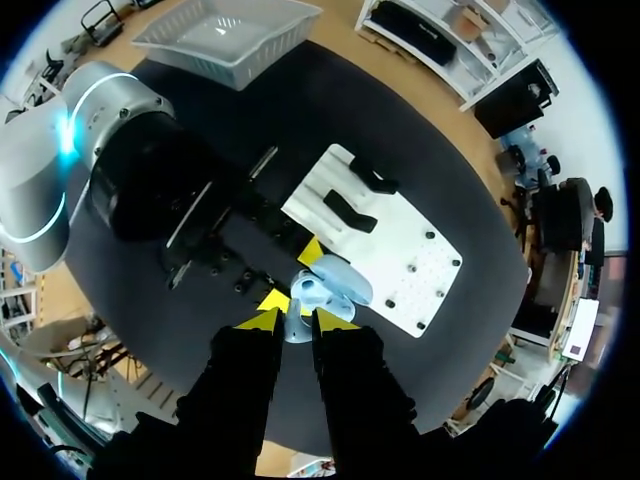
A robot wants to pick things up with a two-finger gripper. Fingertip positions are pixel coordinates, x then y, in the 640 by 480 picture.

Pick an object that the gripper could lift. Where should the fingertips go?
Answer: [[335, 226], [354, 200]]

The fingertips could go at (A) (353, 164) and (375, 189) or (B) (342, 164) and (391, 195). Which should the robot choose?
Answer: B

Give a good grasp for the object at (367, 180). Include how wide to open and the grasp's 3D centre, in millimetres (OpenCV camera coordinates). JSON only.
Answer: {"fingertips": [[361, 191], [375, 168]], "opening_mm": 43, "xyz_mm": [84, -74, 272]}

